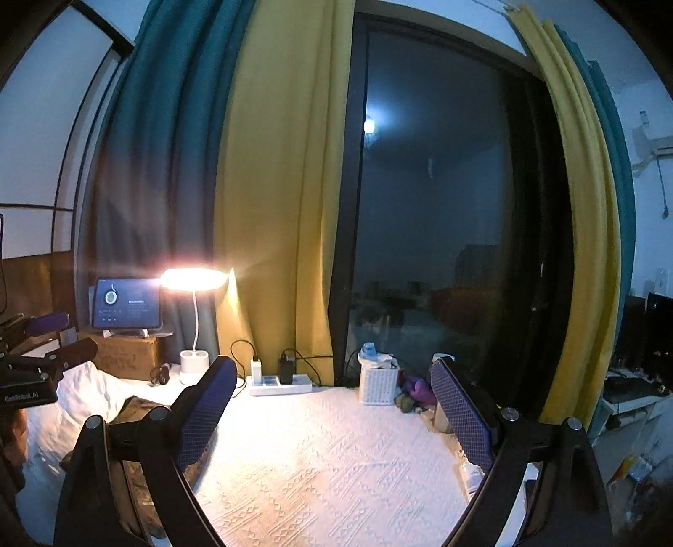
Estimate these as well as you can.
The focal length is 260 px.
depth of the white basket @ (379,381) (centimeters) = 64.2
depth of the spot at pixel (343,82) (centimeters) = 49.4
depth of the spot at pixel (366,389) (centimeters) = 65.0
